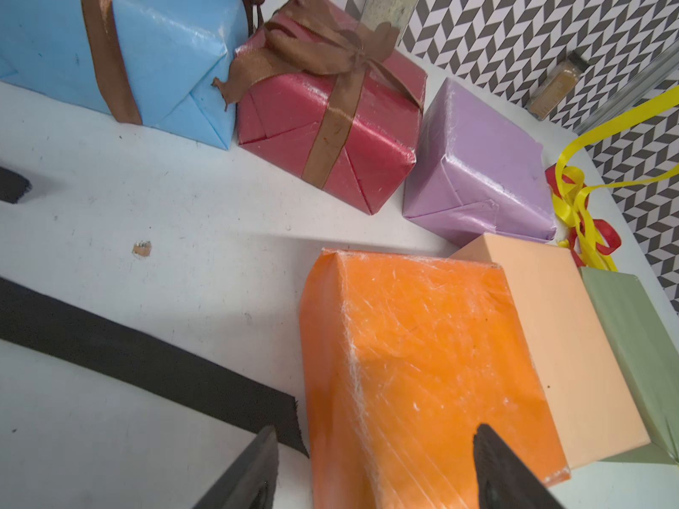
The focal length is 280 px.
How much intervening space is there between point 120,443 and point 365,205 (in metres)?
0.23

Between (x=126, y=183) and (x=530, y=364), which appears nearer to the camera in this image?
(x=530, y=364)

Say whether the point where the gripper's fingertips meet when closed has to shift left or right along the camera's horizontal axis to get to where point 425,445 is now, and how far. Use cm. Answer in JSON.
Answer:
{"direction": "right", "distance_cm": 3.4}

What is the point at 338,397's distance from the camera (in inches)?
5.51

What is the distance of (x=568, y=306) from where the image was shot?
24.5 centimetres

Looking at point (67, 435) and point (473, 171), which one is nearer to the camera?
point (67, 435)

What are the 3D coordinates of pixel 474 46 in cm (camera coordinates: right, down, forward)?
(24.4, -34.9, 51.4)

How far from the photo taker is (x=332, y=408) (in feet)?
0.47

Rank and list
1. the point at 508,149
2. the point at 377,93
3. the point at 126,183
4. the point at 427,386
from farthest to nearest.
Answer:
the point at 508,149 → the point at 377,93 → the point at 126,183 → the point at 427,386

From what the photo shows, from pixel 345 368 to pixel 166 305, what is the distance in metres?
0.12

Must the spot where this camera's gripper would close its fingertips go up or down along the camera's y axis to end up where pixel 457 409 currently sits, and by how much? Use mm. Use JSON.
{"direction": "down", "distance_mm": 21}

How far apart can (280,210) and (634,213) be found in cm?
78.5

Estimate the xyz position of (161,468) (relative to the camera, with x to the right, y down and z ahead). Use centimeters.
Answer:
(-9.1, 10.3, 14.7)

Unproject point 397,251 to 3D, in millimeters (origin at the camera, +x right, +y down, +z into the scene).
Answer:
(59, -2, 279)

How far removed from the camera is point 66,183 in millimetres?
192

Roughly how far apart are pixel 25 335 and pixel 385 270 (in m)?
0.19

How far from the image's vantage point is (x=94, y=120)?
21.9 centimetres

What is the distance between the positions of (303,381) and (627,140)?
871 mm

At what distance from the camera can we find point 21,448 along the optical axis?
0.13m

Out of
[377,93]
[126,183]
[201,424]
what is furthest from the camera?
[377,93]

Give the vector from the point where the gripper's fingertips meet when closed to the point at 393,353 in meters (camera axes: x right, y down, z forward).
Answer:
(0.023, -0.007, 0.049)

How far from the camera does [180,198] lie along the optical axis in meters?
0.22

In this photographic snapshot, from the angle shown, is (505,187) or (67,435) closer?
(67,435)

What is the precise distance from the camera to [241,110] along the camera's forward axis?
0.23 meters

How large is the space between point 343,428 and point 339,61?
22.6 cm

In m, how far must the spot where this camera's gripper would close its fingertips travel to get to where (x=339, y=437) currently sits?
0.05

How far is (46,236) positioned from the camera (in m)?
0.17
